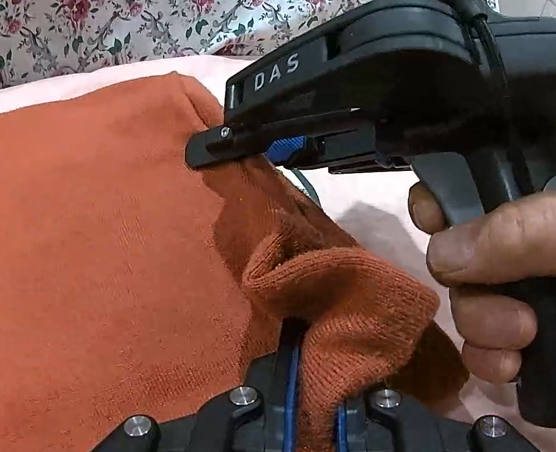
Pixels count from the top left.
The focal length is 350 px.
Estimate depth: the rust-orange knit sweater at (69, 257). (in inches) about 5.9 in
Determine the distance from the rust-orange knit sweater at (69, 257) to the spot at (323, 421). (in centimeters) about 14.1 cm
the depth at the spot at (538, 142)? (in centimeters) about 8.1 cm
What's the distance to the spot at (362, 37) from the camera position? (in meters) about 0.073 m
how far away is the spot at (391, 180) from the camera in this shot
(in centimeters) about 25.7 cm
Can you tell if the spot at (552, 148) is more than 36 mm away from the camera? yes
